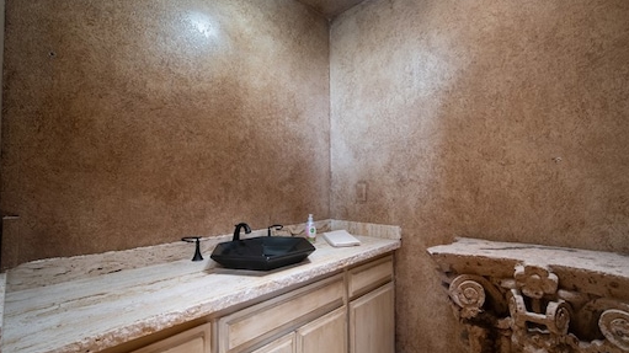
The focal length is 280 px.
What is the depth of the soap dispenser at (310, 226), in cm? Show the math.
Endpoints: (312, 213), (312, 242)
True size ≈ 20.2 cm
Apparent size = 242 - 213 = 29 px
Distance = focal length × true size / apparent size = 280 × 20.2 / 29 = 195.0 cm
